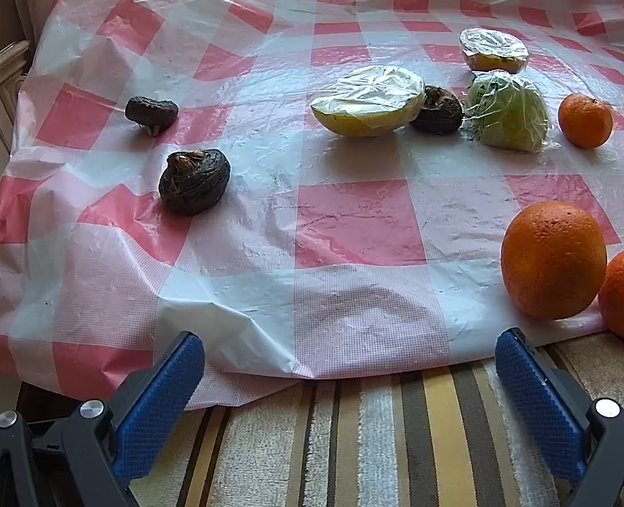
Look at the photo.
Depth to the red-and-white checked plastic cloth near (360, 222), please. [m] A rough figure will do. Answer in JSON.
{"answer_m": 0.16}
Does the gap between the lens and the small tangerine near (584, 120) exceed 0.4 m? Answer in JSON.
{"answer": false}
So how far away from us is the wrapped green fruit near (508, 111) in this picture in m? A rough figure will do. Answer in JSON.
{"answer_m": 0.17}
